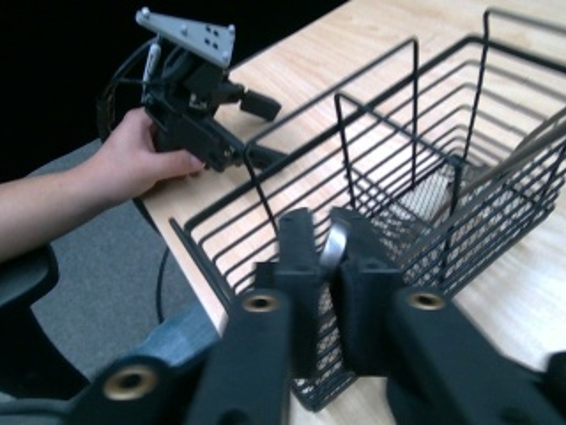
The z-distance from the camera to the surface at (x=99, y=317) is 110 centimetres.
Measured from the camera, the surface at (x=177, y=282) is 109 centimetres away.
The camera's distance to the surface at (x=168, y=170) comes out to 36 centimetres.
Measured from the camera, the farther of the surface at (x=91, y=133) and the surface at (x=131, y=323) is the surface at (x=91, y=133).
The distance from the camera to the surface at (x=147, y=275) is 114 centimetres.
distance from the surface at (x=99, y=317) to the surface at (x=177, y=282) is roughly 24 centimetres
